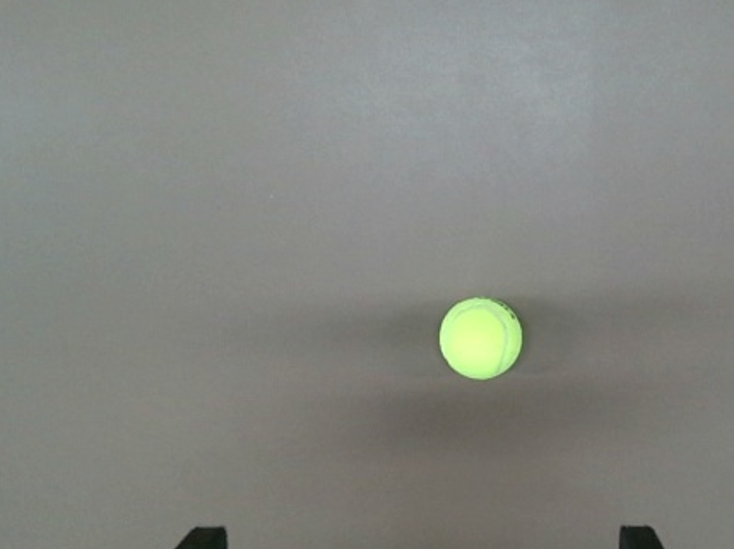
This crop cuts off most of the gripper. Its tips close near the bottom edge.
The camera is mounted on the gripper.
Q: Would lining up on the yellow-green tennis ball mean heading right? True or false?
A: true
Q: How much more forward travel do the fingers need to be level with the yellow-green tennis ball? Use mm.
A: ~323 mm
